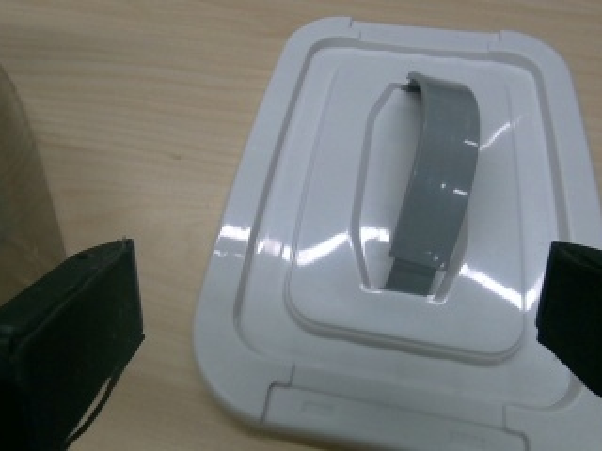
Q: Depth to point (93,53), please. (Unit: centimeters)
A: 27.3 centimeters
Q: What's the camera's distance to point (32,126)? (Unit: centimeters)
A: 24.1 centimeters
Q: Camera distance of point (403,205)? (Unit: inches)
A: 6.4 inches
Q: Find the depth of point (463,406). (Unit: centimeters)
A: 14.9 centimeters
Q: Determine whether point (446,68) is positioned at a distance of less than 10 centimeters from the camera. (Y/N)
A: N
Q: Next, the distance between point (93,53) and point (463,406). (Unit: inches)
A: 11.7 inches
